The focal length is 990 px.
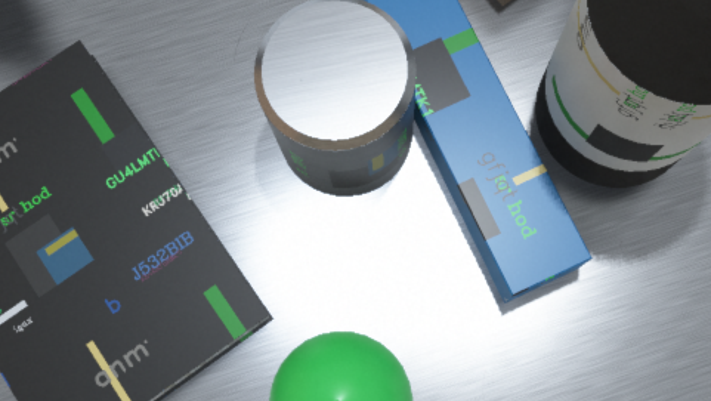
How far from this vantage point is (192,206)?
521 millimetres

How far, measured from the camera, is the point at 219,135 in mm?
554

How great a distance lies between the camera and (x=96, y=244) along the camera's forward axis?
51.9cm

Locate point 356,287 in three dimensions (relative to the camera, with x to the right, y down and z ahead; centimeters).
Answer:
(0.1, 4.7, 53.4)

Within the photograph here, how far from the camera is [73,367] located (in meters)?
0.507

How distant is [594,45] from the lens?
1.307 feet

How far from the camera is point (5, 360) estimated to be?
1.671ft

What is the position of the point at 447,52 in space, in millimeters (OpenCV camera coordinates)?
(49, -78, 519)

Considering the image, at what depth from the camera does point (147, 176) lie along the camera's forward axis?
0.525 meters

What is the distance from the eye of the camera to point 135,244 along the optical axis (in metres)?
0.518

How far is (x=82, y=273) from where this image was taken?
0.517 meters
